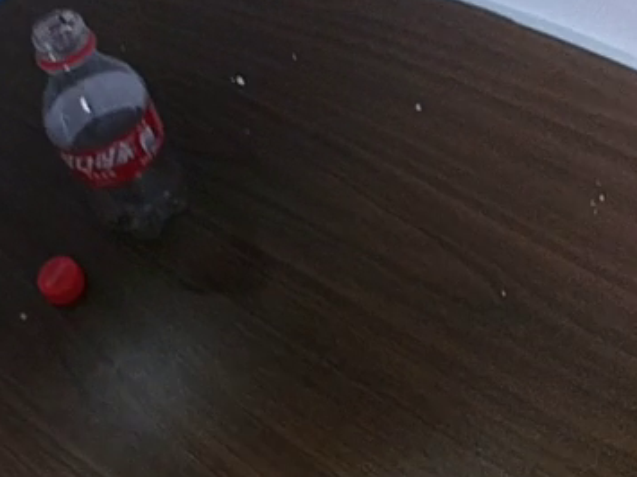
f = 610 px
<question>Please report the distance between the lens and the surface at (200, 338).</question>
<answer>Somewhere near 34.2 centimetres.</answer>
<question>Camera distance of the surface at (257, 95)?</question>
<answer>The camera is 44.8 centimetres from the surface at (257, 95).</answer>
<question>What's the camera's distance to the surface at (445, 106)?</question>
<answer>Roughly 42.4 centimetres from the viewpoint.</answer>
<question>For this image, determine the depth of the surface at (616, 8).</question>
<answer>That's 43.0 centimetres.</answer>
<question>Quick one: depth of the surface at (180, 29)?</question>
<answer>I'd say 50.5 centimetres.</answer>
